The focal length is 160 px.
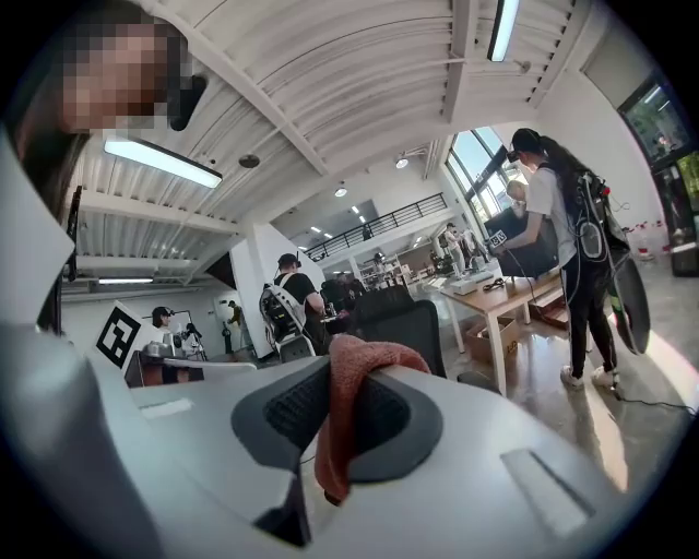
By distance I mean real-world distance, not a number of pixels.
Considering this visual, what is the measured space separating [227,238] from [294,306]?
2607mm

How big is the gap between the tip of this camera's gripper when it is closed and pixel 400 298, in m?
0.891

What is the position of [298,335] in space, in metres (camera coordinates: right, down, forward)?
(-0.408, 0.481, 1.282)

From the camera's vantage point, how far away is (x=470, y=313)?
177.1cm

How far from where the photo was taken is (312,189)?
7.443ft

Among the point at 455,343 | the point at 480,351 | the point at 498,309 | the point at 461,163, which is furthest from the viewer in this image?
the point at 461,163

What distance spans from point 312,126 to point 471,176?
5682mm

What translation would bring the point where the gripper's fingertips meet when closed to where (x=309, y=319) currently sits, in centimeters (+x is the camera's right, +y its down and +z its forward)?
(-34.0, 32.4, 131.9)

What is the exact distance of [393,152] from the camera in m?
2.011

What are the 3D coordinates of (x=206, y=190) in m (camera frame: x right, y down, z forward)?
(-1.899, -1.158, 1.675)

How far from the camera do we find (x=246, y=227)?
104.29 inches

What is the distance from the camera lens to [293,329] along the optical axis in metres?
1.322

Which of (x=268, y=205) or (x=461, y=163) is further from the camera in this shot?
(x=461, y=163)

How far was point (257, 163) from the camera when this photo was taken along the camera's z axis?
1388 millimetres

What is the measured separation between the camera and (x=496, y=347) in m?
0.767

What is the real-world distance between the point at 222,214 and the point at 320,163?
190.3cm

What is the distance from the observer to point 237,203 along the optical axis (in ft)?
7.557

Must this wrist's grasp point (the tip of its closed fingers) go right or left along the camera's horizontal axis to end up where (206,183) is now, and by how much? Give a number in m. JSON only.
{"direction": "left", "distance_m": 1.533}

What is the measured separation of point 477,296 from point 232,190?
3.167m

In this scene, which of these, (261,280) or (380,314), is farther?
(261,280)

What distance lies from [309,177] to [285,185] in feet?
1.459

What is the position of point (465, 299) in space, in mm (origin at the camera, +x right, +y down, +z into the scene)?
(886, 174, 1103)

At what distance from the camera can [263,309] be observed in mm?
1371

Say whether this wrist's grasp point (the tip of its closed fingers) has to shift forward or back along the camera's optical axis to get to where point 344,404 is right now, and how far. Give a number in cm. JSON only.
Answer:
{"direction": "back", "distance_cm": 2.7}

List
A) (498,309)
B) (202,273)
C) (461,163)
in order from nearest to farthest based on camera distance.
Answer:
(498,309), (202,273), (461,163)

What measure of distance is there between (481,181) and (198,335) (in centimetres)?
772.6

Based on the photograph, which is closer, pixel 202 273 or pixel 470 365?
pixel 470 365
